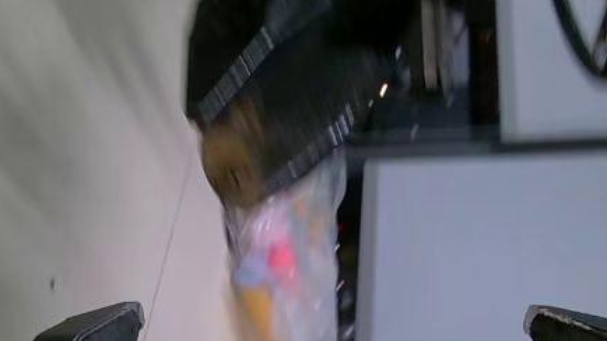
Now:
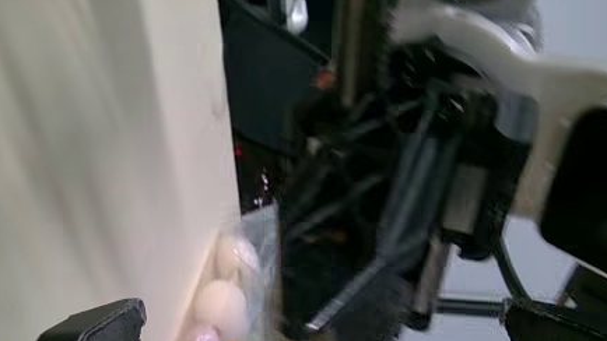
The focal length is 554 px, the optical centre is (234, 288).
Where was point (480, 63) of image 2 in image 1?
out of view
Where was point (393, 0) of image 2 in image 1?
out of view
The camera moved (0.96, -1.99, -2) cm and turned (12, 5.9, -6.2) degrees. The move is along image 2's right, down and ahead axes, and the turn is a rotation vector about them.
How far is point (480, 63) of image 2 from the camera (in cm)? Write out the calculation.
Same point in image 1: out of view, so can't triangulate
Estimated depth ~ 14.7 cm
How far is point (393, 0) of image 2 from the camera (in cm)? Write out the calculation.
Same point in image 1: out of view, so can't triangulate
Estimated depth ~ 11.6 cm
